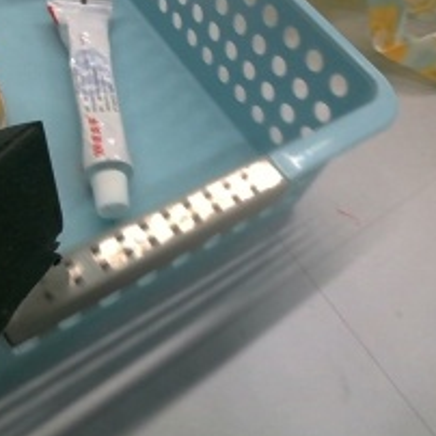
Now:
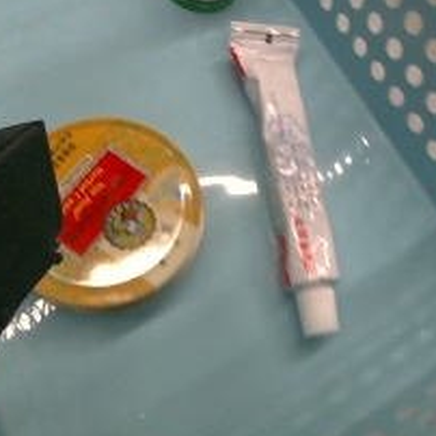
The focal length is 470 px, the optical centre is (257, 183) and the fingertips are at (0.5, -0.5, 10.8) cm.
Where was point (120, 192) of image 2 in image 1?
out of view
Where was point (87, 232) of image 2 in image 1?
out of view
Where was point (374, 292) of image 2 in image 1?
[170, 191]
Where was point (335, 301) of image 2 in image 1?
[127, 184]
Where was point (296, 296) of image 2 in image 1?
[90, 180]
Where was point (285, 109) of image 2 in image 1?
[92, 45]
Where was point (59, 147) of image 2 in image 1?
out of view
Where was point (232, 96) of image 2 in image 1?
[50, 44]
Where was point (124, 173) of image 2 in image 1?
out of view
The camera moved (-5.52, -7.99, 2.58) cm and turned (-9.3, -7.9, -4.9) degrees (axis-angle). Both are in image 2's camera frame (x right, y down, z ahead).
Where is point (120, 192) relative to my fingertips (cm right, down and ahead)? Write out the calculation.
In image 1: out of view, so can't triangulate
Depth by eye: about 16.8 cm
Right of the camera = (x - centre x) * depth / focal length = (120 - 257) * 16.8 / 470 = -4.9 cm
Down from the camera = (y - centre y) * depth / focal length = (192 - 183) * 16.8 / 470 = 0.3 cm
Offset = (right, down, depth) - fingertips = (-4.9, 0.3, 16.8) - (0.5, -0.5, 10.8) = (-5.4, 0.8, 6.0) cm
Would the fingertips close on that exact spot? no
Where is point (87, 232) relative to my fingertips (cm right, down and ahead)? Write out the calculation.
In image 1: out of view, so can't triangulate
Depth by eye: about 16.1 cm
Right of the camera = (x - centre x) * depth / focal length = (87 - 257) * 16.1 / 470 = -5.8 cm
Down from the camera = (y - centre y) * depth / focal length = (232 - 183) * 16.1 / 470 = 1.7 cm
Offset = (right, down, depth) - fingertips = (-5.8, 1.7, 16.1) - (0.5, -0.5, 10.8) = (-6.3, 2.2, 5.3) cm
Would the fingertips close on that exact spot? no
